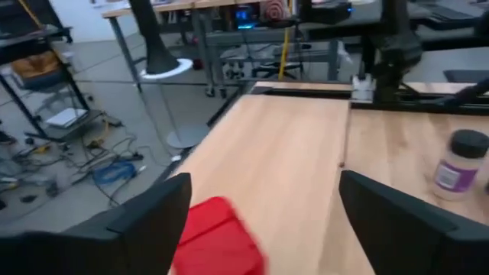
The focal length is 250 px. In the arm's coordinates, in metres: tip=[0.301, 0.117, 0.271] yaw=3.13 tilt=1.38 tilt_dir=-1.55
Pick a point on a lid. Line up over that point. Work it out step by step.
Lid: at (469, 142)
Where the gripper would land: below the picture
Gap right in the picture ≈ 0.287 m
Gap up in the picture ≈ 0.212 m
Picture right, in the arm's axes = (cos(yaw), sin(yaw)) = (cos(3.13), sin(3.13)) = (-1.000, 0.012)
Picture up, in the arm's axes = (-sin(yaw), cos(yaw)) = (-0.012, -1.000)
Move = gap right × picture right + gap up × picture up = 0.287 × (-1.000, 0.012) + 0.212 × (-0.012, -1.000) = (-0.290, -0.209) m
Goal = tip + move = (0.301, 0.117) + (-0.290, -0.209) = (0.011, -0.092) m
Distance to move = √((-0.290)² + (-0.209)²) = 0.357 m
Lined up to begin with (within 0.02 m)? 0.357 ≥ 0.02, so no
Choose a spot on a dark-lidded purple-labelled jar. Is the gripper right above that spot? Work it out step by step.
Dark-lidded purple-labelled jar: at (461, 163)
Where the gripper would land: below the picture
Gap right in the picture ≈ 0.282 m
Gap up in the picture ≈ 0.207 m
Picture right, in the arm's axes = (cos(yaw), sin(yaw)) = (cos(3.13), sin(3.13)) = (-1.000, 0.012)
Picture up, in the arm's axes = (-sin(yaw), cos(yaw)) = (-0.012, -1.000)
Move = gap right × picture right + gap up × picture up = 0.282 × (-1.000, 0.012) + 0.207 × (-0.012, -1.000) = (-0.284, -0.204) m
Goal = tip + move = (0.301, 0.117) + (-0.284, -0.204) = (0.017, -0.087) m
Distance to move = √((-0.284)² + (-0.204)²) = 0.350 m
Lined up (within 0.02 m)? 0.350 ≥ 0.02, so no
